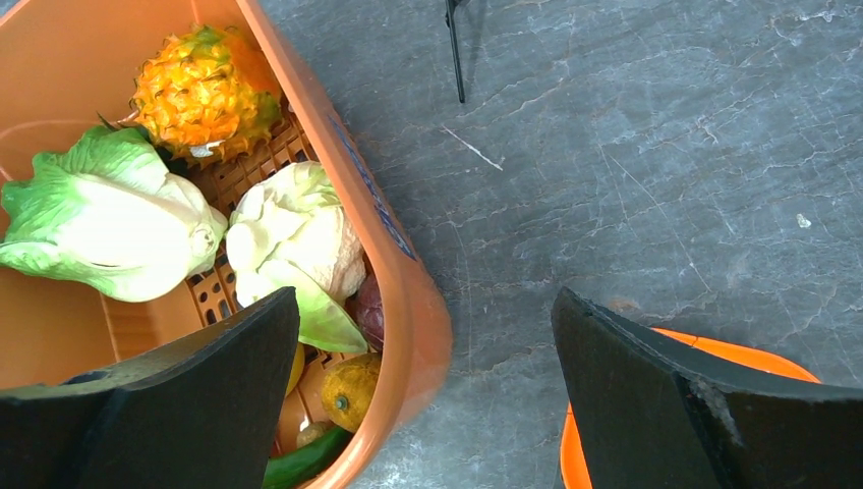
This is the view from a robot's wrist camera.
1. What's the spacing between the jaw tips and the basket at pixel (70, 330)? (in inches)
12.8 in
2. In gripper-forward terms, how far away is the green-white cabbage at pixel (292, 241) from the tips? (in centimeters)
9.4 cm
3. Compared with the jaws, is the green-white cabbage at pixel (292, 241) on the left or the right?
left
